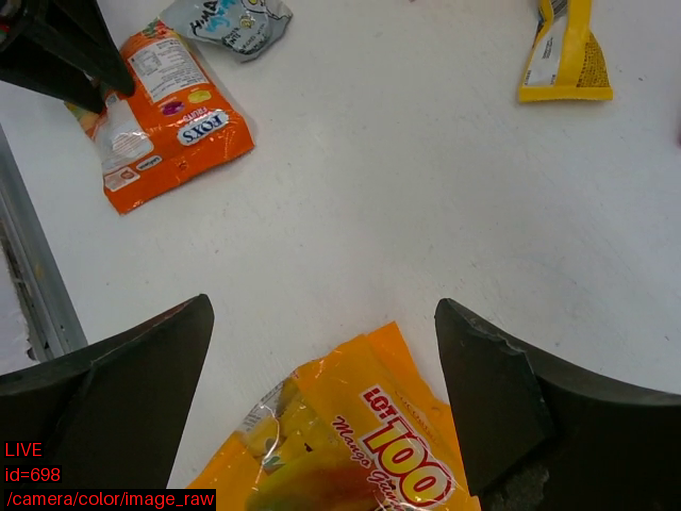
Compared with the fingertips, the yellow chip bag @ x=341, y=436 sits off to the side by 6 millimetres right.
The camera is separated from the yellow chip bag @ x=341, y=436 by 241 millimetres.
